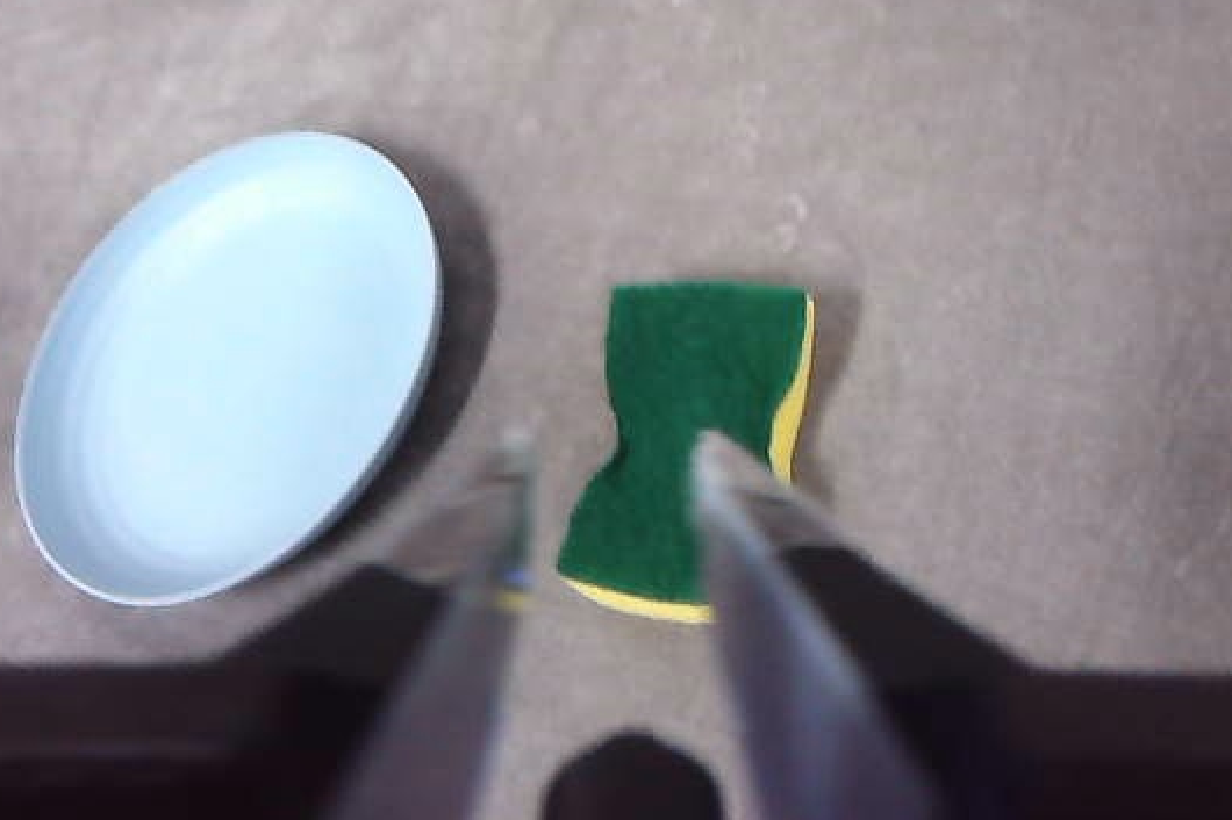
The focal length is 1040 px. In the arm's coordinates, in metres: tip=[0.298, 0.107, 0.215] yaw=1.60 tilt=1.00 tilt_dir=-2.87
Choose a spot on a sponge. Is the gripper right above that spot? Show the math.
Sponge: at (703, 354)
Going straight down, the gripper lands at: (862, 737)
Error right in the image ≈ -0.029 m
Error up in the image ≈ 0.104 m
Image right, in the arm's axes = (cos(yaw), sin(yaw)) = (cos(1.60), sin(1.60)) = (-0.029, 1.000)
Image up, in the arm's axes = (-sin(yaw), cos(yaw)) = (-1.000, -0.029)
Move = error right · image right + error up · image up = -0.029 · (-0.029, 1.000) + 0.104 · (-1.000, -0.029) = (-0.103, -0.032) m
Target = tip + move = (0.298, 0.107) + (-0.103, -0.032) = (0.195, 0.075) m
Distance to move = √((-0.103)² + (-0.032)²) = 0.108 m
Lined up (within 0.02 m)? 0.108 ≥ 0.02, so no
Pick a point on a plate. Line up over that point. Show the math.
Plate: at (233, 358)
Going straight down, the gripper lands at: (862, 737)
Error right in the image ≈ -0.243 m
Error up in the image ≈ 0.158 m
Image right, in the arm's axes = (cos(yaw), sin(yaw)) = (cos(1.60), sin(1.60)) = (-0.029, 1.000)
Image up, in the arm's axes = (-sin(yaw), cos(yaw)) = (-1.000, -0.029)
Move = error right · image right + error up · image up = -0.243 · (-0.029, 1.000) + 0.158 · (-1.000, -0.029) = (-0.151, -0.248) m
Target = tip + move = (0.298, 0.107) + (-0.151, -0.248) = (0.147, -0.141) m
Distance to move = √((-0.151)² + (-0.248)²) = 0.290 m
Lined up to begin with (within 0.02 m)? 0.290 ≥ 0.02, so no
